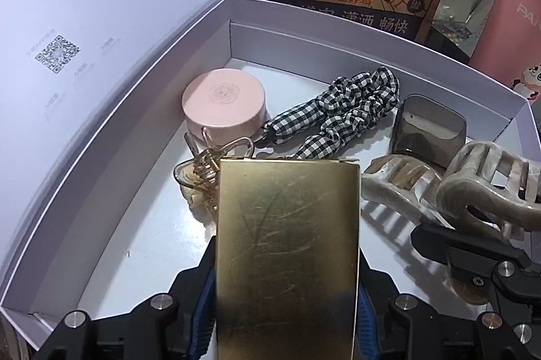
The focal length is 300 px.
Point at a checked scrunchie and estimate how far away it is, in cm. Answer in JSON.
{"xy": [336, 118], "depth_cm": 16.8}
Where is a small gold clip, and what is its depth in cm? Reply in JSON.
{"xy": [204, 174], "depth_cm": 14.3}
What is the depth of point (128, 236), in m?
0.145
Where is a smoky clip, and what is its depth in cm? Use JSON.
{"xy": [427, 130], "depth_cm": 15.4}
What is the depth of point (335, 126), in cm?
16.9
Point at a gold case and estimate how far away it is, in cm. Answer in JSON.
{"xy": [286, 276], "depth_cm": 8.6}
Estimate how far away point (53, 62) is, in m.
0.109
